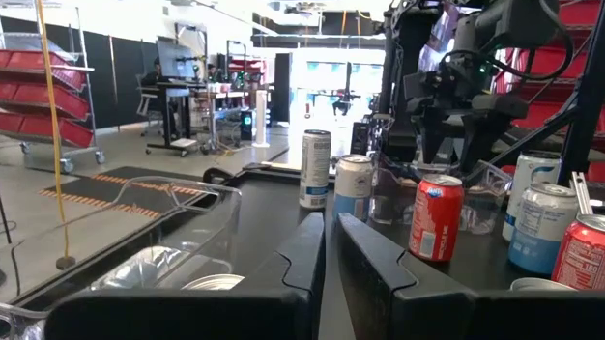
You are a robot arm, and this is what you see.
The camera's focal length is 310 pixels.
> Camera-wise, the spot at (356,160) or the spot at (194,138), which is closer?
The spot at (356,160)
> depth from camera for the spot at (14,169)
336cm
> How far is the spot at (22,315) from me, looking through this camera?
31cm
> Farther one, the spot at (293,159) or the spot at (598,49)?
The spot at (293,159)
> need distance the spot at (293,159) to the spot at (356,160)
337cm
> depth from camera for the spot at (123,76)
445cm
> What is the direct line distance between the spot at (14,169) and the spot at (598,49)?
459cm
